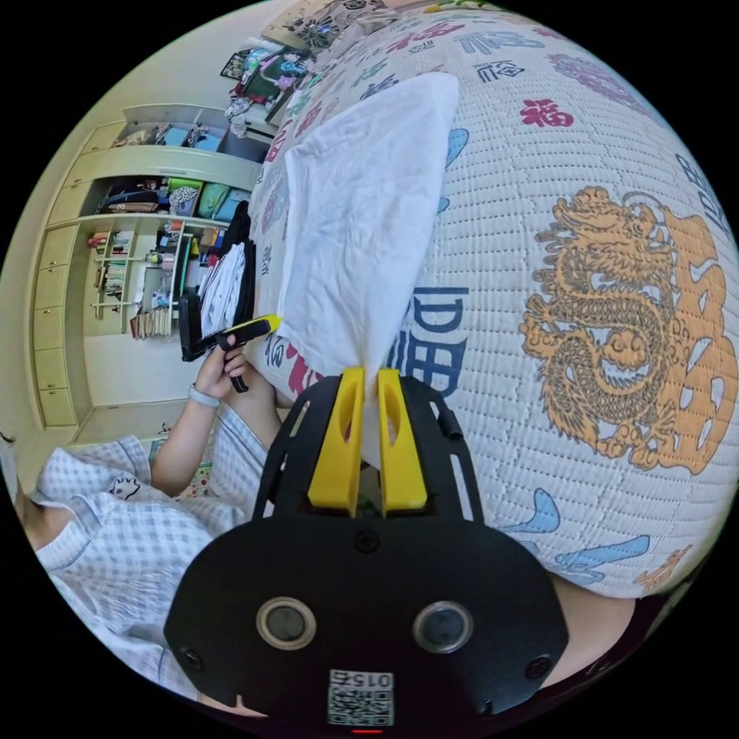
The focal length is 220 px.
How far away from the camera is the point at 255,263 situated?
17.19 inches

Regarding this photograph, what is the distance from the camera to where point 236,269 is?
42.7 cm

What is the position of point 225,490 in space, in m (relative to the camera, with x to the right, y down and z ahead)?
(-0.253, 0.202, 0.292)

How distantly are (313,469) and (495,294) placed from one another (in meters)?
0.13

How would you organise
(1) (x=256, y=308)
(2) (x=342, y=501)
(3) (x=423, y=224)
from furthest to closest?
1. (1) (x=256, y=308)
2. (3) (x=423, y=224)
3. (2) (x=342, y=501)

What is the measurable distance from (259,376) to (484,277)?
18.75 inches

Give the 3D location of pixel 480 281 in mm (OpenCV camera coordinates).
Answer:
(66, -56, 113)

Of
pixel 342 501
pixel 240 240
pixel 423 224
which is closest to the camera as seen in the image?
pixel 342 501

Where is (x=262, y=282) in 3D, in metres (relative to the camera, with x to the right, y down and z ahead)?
(-0.226, -0.190, 0.392)

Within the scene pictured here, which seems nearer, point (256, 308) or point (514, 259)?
point (514, 259)

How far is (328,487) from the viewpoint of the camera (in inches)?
2.44

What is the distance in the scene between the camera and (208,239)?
54.61 inches

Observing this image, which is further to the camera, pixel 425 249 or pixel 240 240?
pixel 240 240

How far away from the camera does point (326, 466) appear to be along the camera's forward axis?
6.8 cm

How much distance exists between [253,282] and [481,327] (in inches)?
19.79

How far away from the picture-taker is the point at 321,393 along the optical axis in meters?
0.10

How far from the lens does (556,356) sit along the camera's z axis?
87mm

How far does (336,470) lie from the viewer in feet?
0.22

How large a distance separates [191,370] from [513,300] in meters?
2.81

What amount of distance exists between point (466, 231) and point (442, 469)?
13.9 centimetres

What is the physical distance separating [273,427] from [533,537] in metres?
0.45

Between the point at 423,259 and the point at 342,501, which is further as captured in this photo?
the point at 423,259

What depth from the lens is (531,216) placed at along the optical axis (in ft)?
0.27
